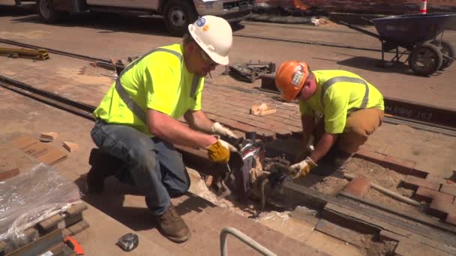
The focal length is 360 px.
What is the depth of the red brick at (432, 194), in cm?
328.3
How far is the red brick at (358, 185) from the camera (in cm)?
345.9
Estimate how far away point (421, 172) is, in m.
3.688
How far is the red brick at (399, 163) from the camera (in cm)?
379.1
